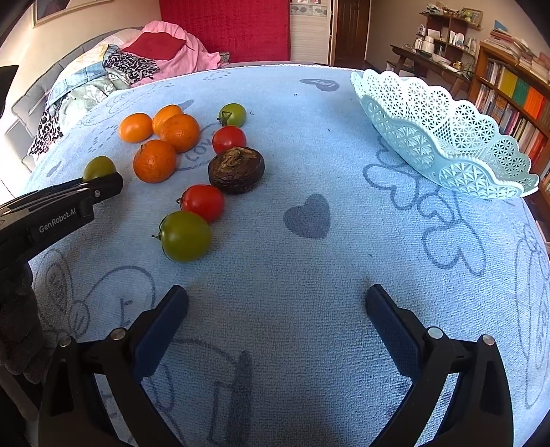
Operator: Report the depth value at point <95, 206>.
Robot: 6.0 inches.
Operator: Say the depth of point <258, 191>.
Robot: 6.1 inches.
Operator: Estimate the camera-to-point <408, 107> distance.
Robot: 8.3 inches.
